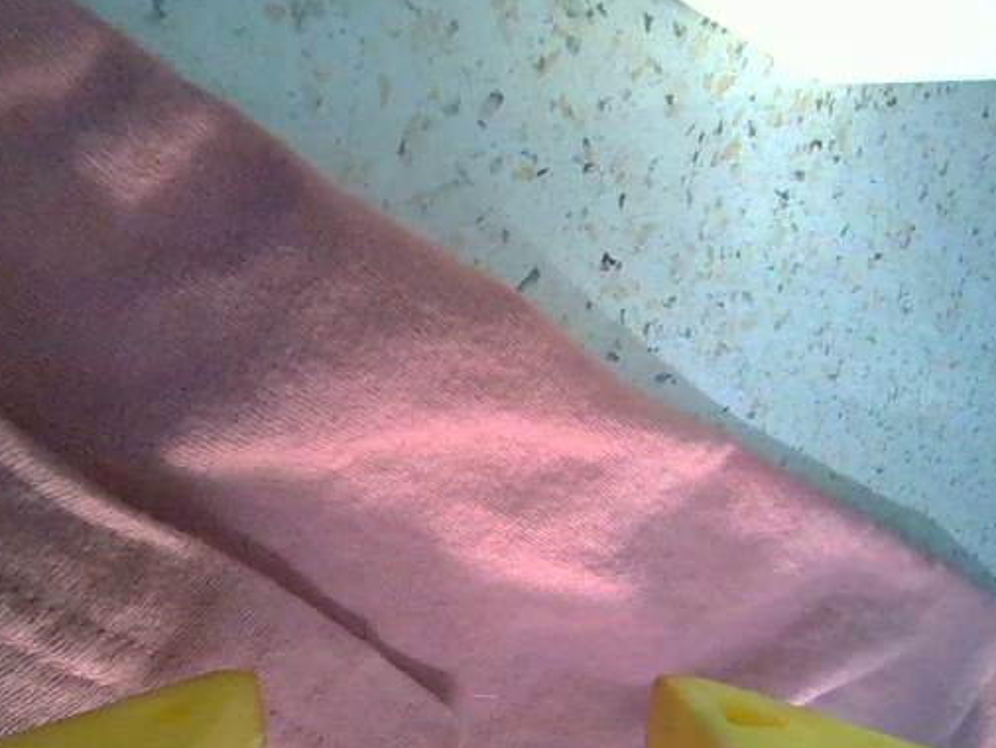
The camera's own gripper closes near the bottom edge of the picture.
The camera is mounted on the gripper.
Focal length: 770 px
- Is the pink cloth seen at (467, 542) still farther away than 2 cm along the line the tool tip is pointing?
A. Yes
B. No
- A.
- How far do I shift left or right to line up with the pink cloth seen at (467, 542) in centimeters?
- 0.2 cm right
